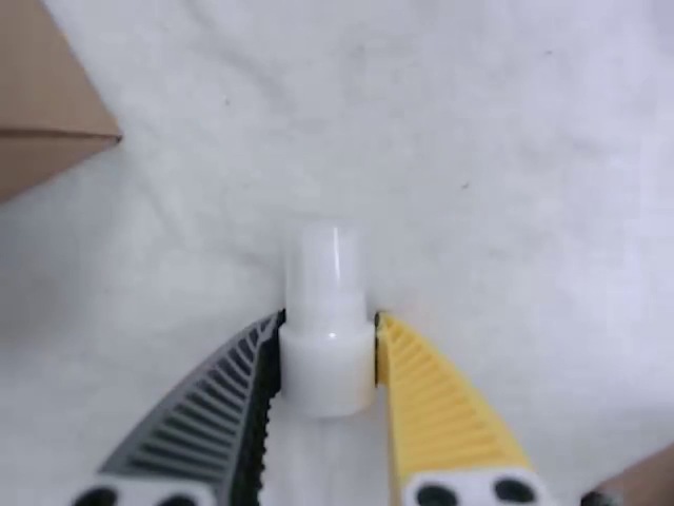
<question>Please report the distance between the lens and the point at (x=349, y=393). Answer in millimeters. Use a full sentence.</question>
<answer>The point at (x=349, y=393) lies at roughly 126 millimeters from the camera.</answer>
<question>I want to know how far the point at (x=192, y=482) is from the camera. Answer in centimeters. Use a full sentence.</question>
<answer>Seen from the camera, the point at (x=192, y=482) lies at a depth of 7.7 centimeters.</answer>
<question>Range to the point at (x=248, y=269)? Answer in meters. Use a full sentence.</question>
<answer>The distance between the lens and the point at (x=248, y=269) is 0.151 meters.</answer>
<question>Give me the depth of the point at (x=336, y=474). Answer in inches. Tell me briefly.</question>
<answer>The point at (x=336, y=474) sits 6.3 inches from the camera.</answer>
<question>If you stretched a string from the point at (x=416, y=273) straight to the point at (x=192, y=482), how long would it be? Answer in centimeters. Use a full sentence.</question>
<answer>A straight line from the point at (x=416, y=273) to the point at (x=192, y=482) would be 9.1 centimeters long.</answer>
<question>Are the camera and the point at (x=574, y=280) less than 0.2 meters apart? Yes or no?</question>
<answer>Yes.</answer>
